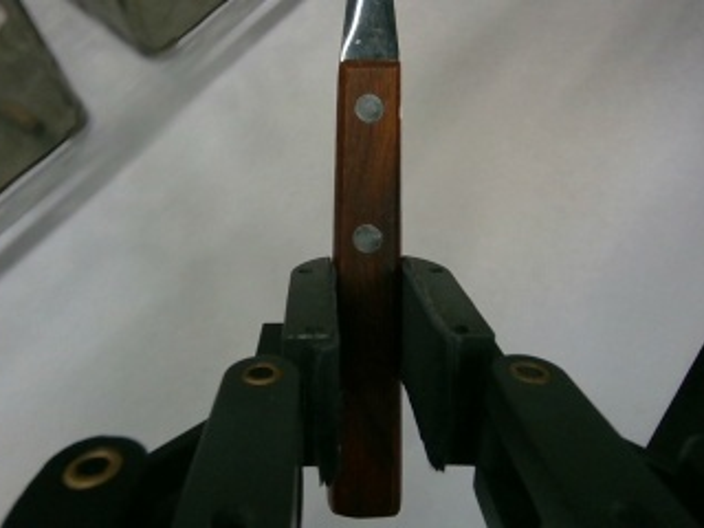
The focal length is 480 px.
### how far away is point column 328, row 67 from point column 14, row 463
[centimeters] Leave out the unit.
19.1

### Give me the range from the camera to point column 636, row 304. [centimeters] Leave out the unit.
19.1

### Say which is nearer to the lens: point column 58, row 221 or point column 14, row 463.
point column 14, row 463

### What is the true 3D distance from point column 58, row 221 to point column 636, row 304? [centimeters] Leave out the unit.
22.5

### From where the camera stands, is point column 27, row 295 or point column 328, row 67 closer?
point column 27, row 295

